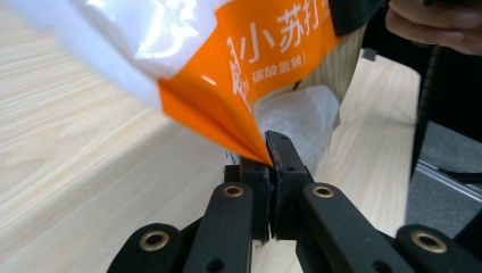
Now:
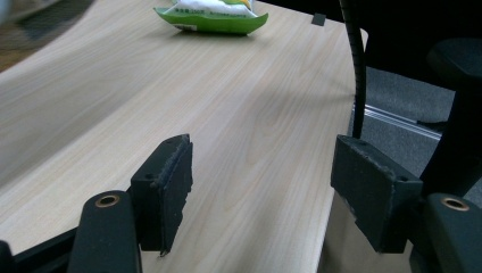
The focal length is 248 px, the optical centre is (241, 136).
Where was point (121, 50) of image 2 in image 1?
hidden
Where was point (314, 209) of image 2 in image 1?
hidden
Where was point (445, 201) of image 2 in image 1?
on the gripper
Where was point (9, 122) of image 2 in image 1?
[71, 114]
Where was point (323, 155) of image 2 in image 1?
[387, 198]
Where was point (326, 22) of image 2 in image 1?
[377, 57]
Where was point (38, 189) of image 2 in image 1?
[95, 190]
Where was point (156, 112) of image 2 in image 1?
hidden
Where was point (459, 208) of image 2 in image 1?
on the gripper
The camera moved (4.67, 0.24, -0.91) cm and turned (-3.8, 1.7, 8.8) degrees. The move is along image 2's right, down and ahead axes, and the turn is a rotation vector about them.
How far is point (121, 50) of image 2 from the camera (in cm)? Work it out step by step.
Match in image 1: hidden, so can't triangulate
Estimated depth ≈ 30.2 cm
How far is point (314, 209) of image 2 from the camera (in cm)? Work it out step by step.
Match in image 1: hidden, so can't triangulate
Estimated depth ≈ 17.9 cm
